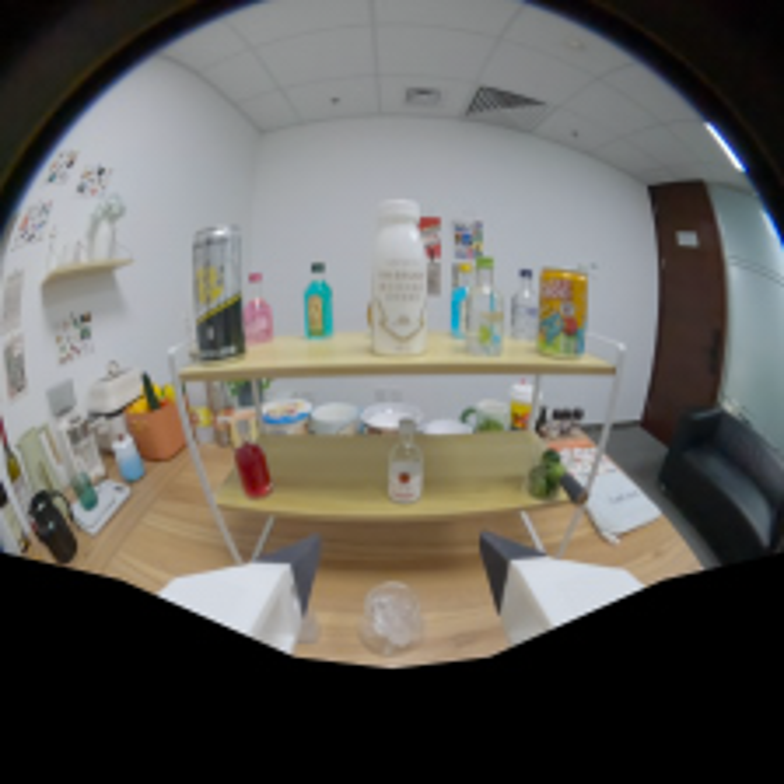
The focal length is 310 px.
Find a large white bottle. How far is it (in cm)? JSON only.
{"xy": [400, 278], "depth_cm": 25.6}
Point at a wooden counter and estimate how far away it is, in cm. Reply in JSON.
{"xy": [183, 526], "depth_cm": 45.3}
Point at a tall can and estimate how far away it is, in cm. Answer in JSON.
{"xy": [218, 292], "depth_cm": 25.4}
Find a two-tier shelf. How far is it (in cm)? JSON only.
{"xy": [400, 365], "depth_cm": 26.5}
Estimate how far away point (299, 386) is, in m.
2.215
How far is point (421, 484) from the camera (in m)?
0.373
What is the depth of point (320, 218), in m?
1.808
